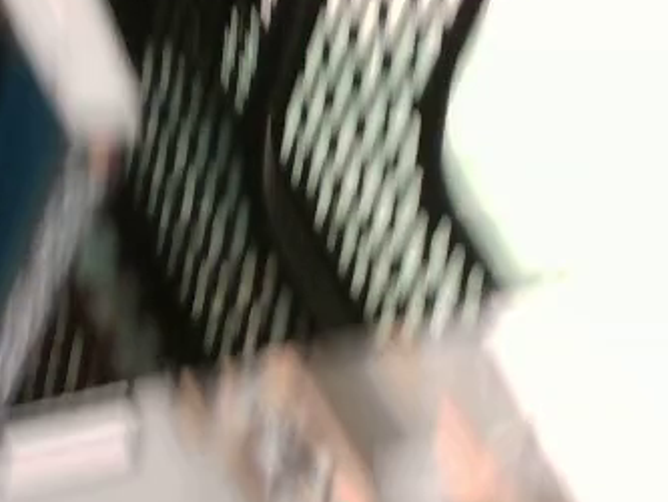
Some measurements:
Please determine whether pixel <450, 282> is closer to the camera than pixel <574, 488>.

No.

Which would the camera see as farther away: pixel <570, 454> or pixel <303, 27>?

It would be pixel <303, 27>.

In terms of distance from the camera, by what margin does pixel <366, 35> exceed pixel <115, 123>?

About 244 mm further away.

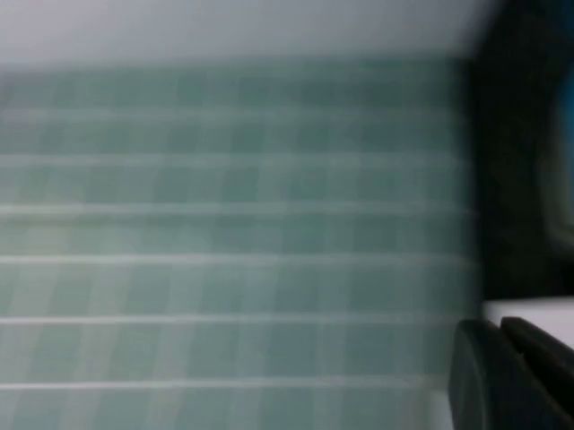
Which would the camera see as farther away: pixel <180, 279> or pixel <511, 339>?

It would be pixel <180, 279>.

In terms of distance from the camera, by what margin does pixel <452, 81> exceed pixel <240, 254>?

About 73 mm further away.

